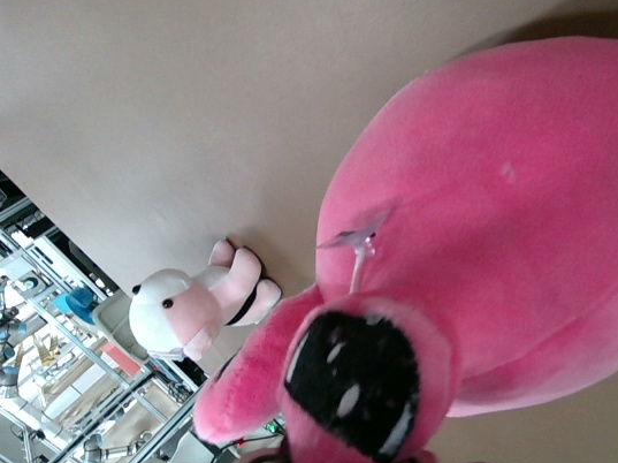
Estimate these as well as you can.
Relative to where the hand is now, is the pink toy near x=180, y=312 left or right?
left

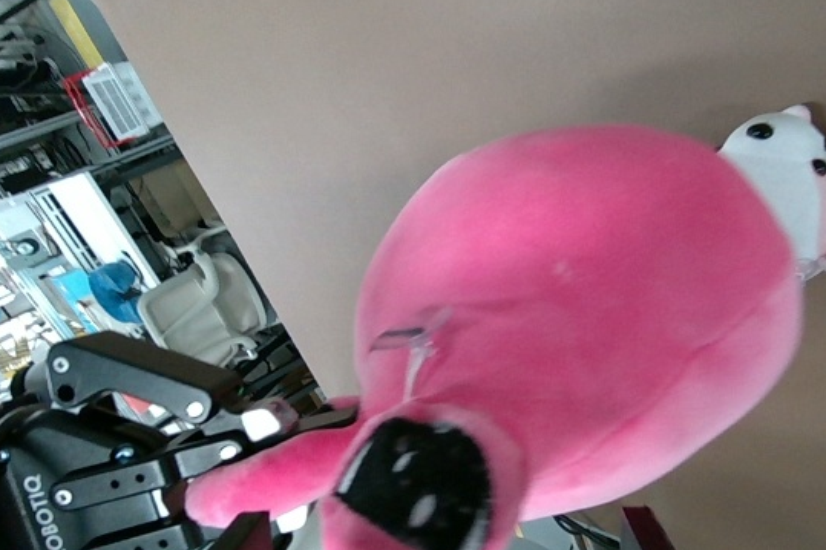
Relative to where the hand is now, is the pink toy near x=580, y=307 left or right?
right

